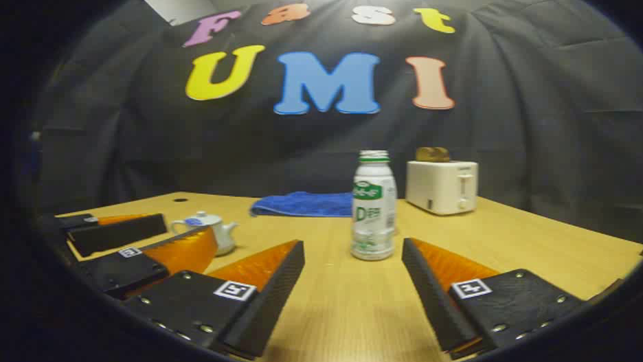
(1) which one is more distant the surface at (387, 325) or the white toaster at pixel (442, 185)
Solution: the white toaster at pixel (442, 185)
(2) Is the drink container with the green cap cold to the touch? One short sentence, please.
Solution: I can't tell from a photo how cold it is.
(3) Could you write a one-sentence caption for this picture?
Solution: Robot gripper fingers reach over a wooden table beneath colorful letters on a dark backdrop.
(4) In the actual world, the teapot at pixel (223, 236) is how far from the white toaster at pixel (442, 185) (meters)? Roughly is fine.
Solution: 0.50 m
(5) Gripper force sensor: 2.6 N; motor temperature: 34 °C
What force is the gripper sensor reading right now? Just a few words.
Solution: 2.6 N
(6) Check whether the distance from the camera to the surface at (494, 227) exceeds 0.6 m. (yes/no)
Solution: no
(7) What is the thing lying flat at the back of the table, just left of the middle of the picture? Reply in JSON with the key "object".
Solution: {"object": "blue cloth"}
